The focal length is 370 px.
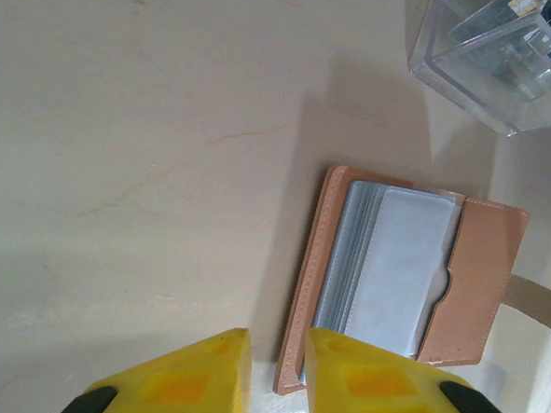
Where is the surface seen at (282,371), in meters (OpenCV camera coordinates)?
(0.003, 0.073, 0.161)

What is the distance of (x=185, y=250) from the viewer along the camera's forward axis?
4.95 inches

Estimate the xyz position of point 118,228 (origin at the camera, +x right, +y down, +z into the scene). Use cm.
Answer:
(-4.8, 0.7, 11.2)

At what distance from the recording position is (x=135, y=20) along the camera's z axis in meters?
0.100

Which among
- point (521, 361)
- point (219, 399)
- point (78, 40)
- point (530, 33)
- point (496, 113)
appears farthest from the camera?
point (521, 361)

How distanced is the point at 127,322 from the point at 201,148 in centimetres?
6.3

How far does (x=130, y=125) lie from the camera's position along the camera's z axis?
10.6 cm

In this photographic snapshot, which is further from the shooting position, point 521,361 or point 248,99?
point 521,361

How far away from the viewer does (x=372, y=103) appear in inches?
6.16

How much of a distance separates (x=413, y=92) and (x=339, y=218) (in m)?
0.070

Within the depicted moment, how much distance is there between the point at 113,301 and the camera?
0.381 feet

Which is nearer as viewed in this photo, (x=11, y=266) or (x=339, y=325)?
(x=11, y=266)

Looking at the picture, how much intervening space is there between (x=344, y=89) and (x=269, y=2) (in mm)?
44

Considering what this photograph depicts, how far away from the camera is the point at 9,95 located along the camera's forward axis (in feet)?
0.293

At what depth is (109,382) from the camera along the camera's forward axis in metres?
0.065

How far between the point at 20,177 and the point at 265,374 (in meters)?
0.123

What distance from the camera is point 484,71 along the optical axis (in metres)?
0.194

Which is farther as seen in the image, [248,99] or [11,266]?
[248,99]

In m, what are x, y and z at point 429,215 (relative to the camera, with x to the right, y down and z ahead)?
(0.073, 0.004, 0.175)

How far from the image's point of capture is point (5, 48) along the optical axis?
87mm

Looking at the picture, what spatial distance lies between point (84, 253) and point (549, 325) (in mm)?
248

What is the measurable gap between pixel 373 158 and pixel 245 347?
11.1 cm

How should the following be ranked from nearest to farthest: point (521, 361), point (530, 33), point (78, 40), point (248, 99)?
point (78, 40), point (248, 99), point (530, 33), point (521, 361)
